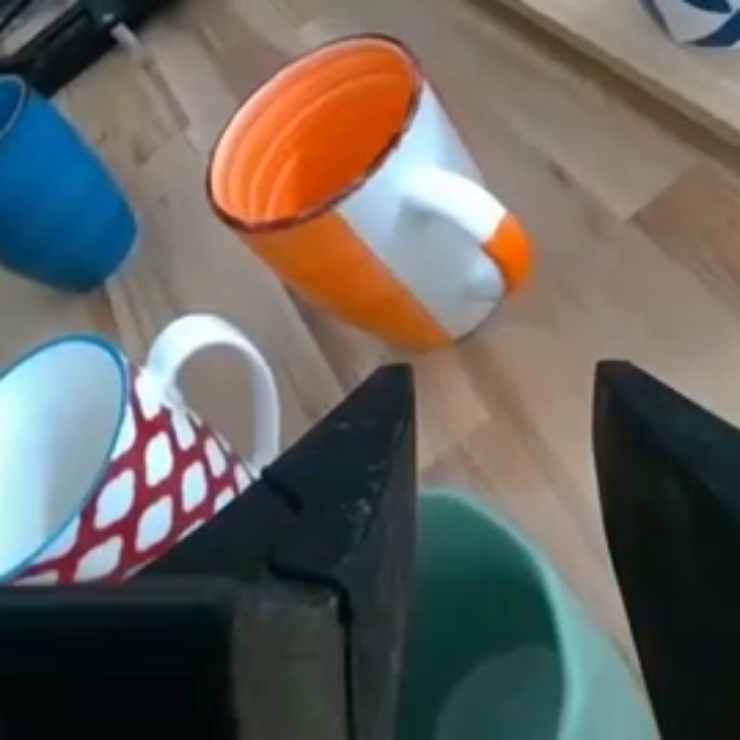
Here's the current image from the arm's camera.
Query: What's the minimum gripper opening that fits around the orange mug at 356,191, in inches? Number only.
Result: 3
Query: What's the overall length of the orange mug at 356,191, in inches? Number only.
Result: 5
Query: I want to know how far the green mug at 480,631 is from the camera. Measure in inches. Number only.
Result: 10
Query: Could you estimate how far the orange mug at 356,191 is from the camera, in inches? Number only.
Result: 11
